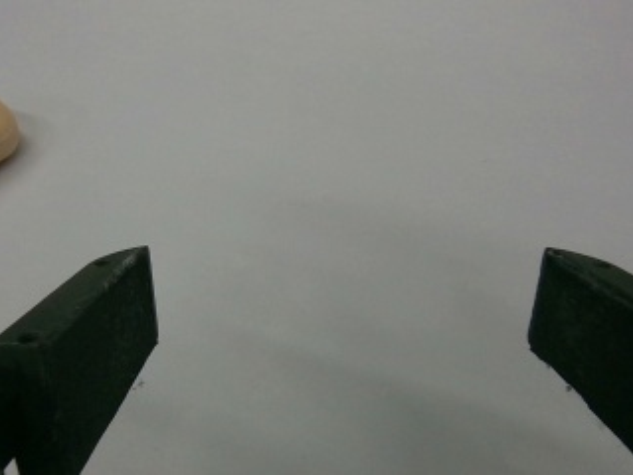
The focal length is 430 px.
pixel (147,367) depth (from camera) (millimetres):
134
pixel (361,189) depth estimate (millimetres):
187
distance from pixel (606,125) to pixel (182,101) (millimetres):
217
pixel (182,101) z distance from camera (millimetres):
225
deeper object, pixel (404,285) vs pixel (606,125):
pixel (606,125)
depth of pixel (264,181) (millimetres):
189
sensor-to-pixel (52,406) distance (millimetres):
59
